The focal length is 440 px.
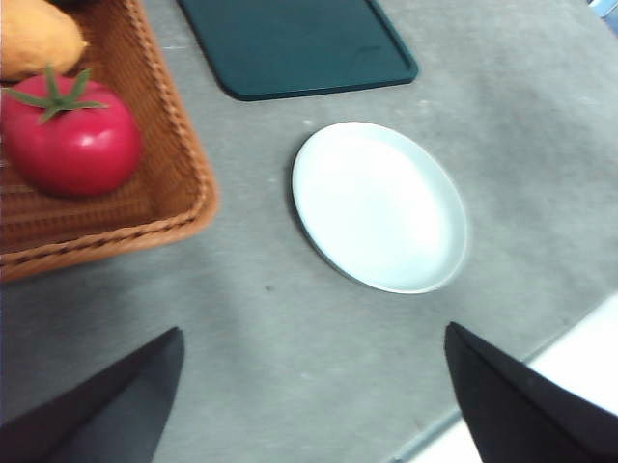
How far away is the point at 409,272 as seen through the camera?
411 millimetres

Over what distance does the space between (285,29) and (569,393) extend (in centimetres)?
49.8

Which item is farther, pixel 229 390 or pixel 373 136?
pixel 373 136

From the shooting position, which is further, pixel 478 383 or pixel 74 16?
pixel 74 16

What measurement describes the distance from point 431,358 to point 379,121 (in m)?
0.263

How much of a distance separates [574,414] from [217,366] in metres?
0.271

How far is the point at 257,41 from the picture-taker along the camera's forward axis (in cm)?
47.2

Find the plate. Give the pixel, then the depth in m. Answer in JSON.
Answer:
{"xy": [381, 206], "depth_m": 0.435}

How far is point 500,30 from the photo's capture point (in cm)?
70.7

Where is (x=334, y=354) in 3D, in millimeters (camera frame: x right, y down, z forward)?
(15, 98, 351)

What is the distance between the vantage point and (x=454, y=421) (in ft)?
1.209

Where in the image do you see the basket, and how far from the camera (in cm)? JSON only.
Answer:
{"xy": [175, 193], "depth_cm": 31.6}

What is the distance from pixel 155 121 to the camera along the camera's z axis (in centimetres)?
32.7

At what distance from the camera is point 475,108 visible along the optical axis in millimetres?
581

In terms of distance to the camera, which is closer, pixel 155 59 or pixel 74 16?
pixel 155 59

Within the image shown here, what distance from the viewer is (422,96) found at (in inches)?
21.58

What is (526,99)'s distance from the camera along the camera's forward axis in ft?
2.103

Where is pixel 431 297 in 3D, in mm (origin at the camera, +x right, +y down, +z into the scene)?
(108, 62, 413)

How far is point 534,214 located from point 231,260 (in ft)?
1.230
